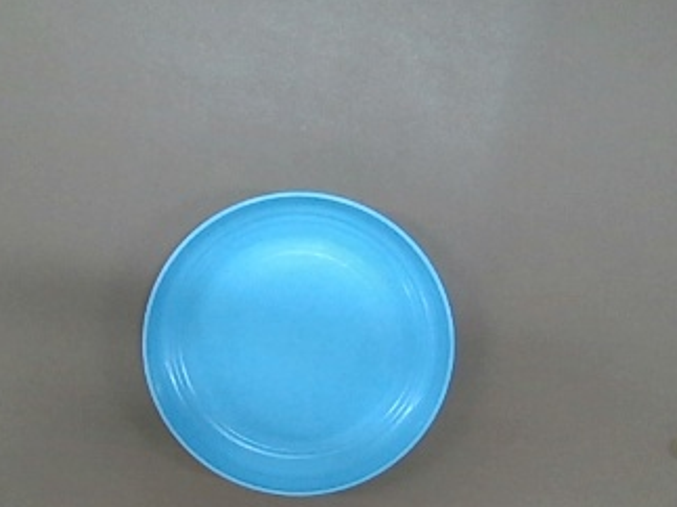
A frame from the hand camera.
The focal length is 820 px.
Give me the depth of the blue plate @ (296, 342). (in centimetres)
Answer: 53 centimetres
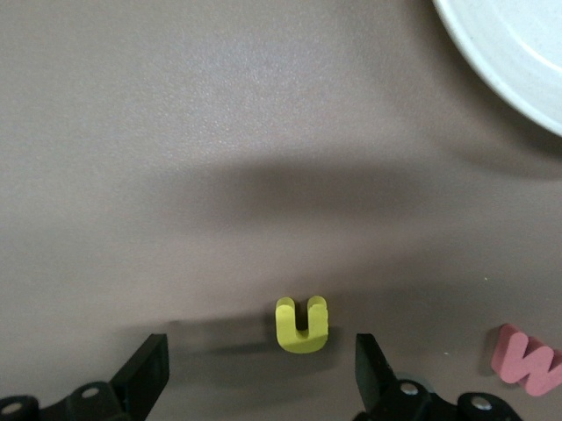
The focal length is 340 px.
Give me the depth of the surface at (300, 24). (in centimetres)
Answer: 13 centimetres
